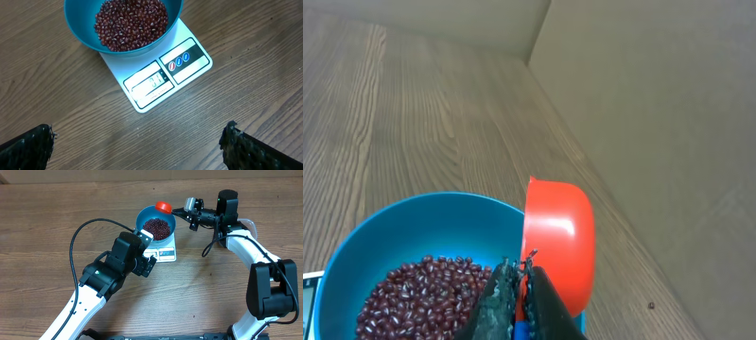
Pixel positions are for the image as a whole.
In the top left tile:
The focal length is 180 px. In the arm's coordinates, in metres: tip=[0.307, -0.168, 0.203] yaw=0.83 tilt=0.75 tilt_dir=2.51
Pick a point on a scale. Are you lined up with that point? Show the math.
Scale: at (119, 66)
Going straight down, the gripper lands at: (151, 128)
Gap right in the picture: about -0.051 m
Gap up in the picture: about 0.101 m
Picture right, in the arm's axes = (cos(yaw), sin(yaw)) = (cos(0.83), sin(0.83)) = (0.675, 0.738)
Picture up, in the arm's axes = (-sin(yaw), cos(yaw)) = (-0.738, 0.675)
Move = gap right * picture right + gap up * picture up = -0.051 * (0.675, 0.738) + 0.101 * (-0.738, 0.675) = (-0.109, 0.031) m
Target = tip + move = (0.307, -0.168) + (-0.109, 0.031) = (0.198, -0.137) m
Length of the move = sqrt((-0.109)^2 + 0.031^2) = 0.113 m
Lined up (within 0.02 m)? 0.113 >= 0.02, so no
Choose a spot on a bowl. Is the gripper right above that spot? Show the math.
Bowl: at (78, 27)
Going straight down, the gripper lands at: (151, 128)
Gap right in the picture: about -0.105 m
Gap up in the picture: about 0.143 m
Picture right, in the arm's axes = (cos(yaw), sin(yaw)) = (cos(0.83), sin(0.83)) = (0.675, 0.738)
Picture up, in the arm's axes = (-sin(yaw), cos(yaw)) = (-0.738, 0.675)
Move = gap right * picture right + gap up * picture up = -0.105 * (0.675, 0.738) + 0.143 * (-0.738, 0.675) = (-0.176, 0.019) m
Target = tip + move = (0.307, -0.168) + (-0.176, 0.019) = (0.131, -0.149) m
Length of the move = sqrt((-0.176)^2 + 0.019^2) = 0.177 m
Lined up (within 0.02 m)? 0.177 >= 0.02, so no
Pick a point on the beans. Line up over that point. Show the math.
Beans: at (130, 19)
Going straight down, the gripper lands at: (151, 128)
Gap right in the picture: about -0.031 m
Gap up in the picture: about 0.170 m
Picture right, in the arm's axes = (cos(yaw), sin(yaw)) = (cos(0.83), sin(0.83)) = (0.675, 0.738)
Picture up, in the arm's axes = (-sin(yaw), cos(yaw)) = (-0.738, 0.675)
Move = gap right * picture right + gap up * picture up = -0.031 * (0.675, 0.738) + 0.170 * (-0.738, 0.675) = (-0.146, 0.092) m
Target = tip + move = (0.307, -0.168) + (-0.146, 0.092) = (0.161, -0.076) m
Length of the move = sqrt((-0.146)^2 + 0.092^2) = 0.173 m
Lined up before moving (within 0.02 m)? 0.173 >= 0.02, so no
